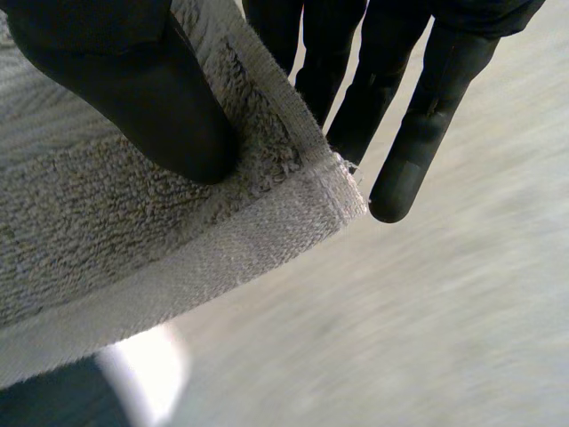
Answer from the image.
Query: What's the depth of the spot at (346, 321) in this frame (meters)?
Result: 0.644 meters
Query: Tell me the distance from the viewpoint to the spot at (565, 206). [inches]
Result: 23.5 inches
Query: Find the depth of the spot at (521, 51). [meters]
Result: 0.543 meters
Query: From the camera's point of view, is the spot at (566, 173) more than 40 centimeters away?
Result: yes
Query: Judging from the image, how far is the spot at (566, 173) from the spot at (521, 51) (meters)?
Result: 0.219 meters
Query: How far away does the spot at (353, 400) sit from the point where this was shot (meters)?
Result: 0.676 meters
